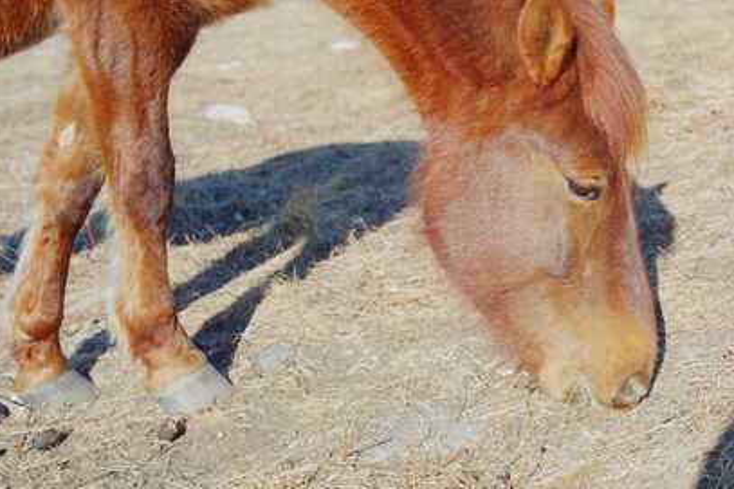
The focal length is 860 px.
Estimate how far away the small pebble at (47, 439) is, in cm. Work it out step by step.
Endpoints: (28, 443), (69, 434)
Real size ≈ 17.8 cm
Apparent size = √((69 - 28)² + (443 - 434)²) = 42 px
Depth = focal length × real size / apparent size = 860 × 17.8 / 42 = 364.5 cm
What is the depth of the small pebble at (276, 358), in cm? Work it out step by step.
Endpoints: (255, 367), (292, 348)
Real size ≈ 20.0 cm
Apparent size = √((292 - 255)² + (367 - 348)²) = 42 px
Depth = focal length × real size / apparent size = 860 × 20.0 / 42 = 409.5 cm
